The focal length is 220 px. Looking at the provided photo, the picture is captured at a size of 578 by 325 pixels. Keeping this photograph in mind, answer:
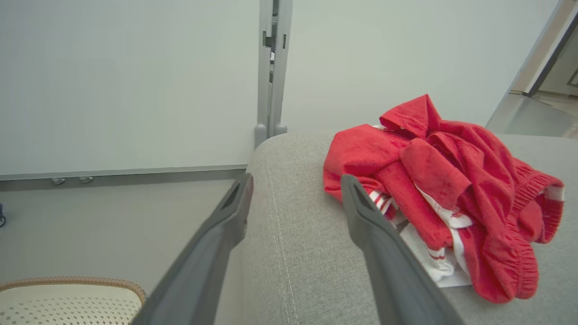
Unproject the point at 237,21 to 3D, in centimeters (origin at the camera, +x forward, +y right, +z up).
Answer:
(54.9, -12.7, 35.4)

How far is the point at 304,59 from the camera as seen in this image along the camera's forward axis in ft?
2.08

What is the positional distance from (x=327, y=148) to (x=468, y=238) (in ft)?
0.79

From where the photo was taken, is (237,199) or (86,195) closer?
(237,199)

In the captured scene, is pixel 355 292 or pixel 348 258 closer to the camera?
pixel 355 292

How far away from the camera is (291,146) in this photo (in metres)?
0.41

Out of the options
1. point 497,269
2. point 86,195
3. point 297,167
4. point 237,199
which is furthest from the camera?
point 86,195

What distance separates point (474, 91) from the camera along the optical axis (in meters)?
0.84

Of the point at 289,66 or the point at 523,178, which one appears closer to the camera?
the point at 523,178

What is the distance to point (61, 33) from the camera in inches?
18.75

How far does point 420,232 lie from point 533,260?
8.2 centimetres

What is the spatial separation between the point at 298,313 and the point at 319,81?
24.52 inches

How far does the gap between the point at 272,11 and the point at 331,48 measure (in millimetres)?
189

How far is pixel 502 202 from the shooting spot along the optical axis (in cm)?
18.3

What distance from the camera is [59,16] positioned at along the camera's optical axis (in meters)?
0.46

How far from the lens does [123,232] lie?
602 mm

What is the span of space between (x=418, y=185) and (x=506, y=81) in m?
1.04

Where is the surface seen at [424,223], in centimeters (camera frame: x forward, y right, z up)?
(19.5, 12.1, -5.5)

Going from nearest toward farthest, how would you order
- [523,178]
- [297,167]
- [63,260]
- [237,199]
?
[237,199] → [523,178] → [297,167] → [63,260]

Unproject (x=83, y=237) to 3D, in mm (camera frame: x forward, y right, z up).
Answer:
(577, -553, -204)

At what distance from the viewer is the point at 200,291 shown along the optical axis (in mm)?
56

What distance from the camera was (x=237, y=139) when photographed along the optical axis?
0.73 m

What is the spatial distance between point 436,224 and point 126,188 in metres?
0.87
